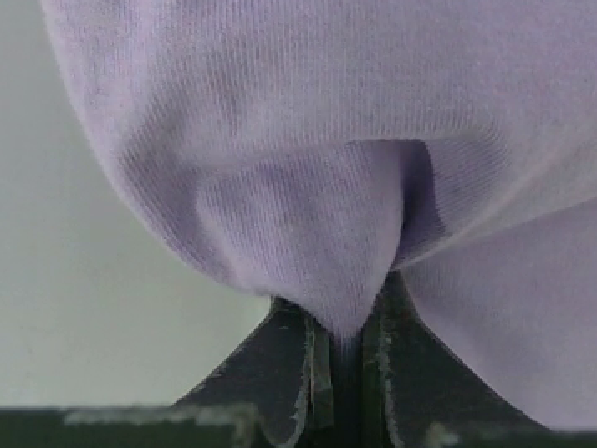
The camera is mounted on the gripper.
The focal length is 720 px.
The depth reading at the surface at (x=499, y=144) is 10.0 cm.
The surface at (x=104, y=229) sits 48.0 cm from the camera.
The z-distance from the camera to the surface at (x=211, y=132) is 9.3 cm.
